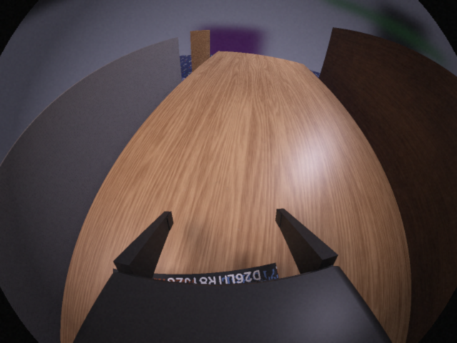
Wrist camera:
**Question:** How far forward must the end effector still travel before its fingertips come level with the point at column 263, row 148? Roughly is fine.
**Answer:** 128 mm

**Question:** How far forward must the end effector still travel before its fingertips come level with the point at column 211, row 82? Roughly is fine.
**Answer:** 370 mm

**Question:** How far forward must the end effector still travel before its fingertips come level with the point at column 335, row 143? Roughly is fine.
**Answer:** 153 mm

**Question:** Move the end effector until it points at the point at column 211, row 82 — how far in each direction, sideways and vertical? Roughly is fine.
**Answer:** 38 mm left; 249 mm up

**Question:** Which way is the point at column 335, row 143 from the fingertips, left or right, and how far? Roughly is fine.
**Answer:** 252 mm right

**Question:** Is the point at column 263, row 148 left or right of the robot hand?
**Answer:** right

